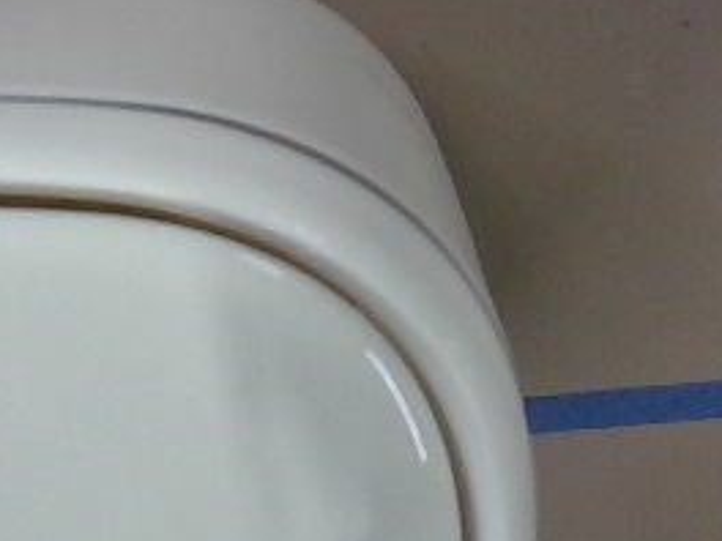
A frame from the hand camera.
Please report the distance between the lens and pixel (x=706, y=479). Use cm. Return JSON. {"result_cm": 31}
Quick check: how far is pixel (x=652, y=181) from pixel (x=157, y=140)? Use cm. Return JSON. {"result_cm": 17}
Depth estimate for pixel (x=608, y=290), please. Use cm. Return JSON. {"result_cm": 29}
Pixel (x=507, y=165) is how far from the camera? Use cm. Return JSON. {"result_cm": 27}
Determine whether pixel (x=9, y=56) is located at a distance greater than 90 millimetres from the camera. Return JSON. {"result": true}
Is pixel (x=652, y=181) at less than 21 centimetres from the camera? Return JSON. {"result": false}
